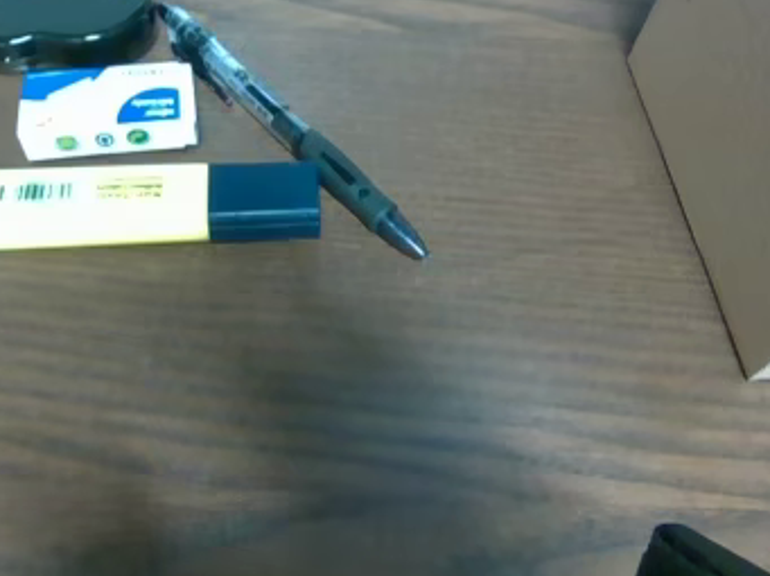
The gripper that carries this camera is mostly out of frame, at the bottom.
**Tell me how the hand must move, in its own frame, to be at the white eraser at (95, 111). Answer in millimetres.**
left 63, up 25, forward 165

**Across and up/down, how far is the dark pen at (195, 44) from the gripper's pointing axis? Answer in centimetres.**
left 3.5, up 4.1

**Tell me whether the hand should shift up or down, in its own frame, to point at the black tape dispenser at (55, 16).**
up

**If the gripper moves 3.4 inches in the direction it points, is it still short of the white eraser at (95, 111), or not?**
yes

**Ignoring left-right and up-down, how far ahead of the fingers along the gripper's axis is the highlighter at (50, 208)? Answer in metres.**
0.134

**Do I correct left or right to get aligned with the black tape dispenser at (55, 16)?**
left

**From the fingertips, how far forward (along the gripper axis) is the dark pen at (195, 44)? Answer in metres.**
0.204

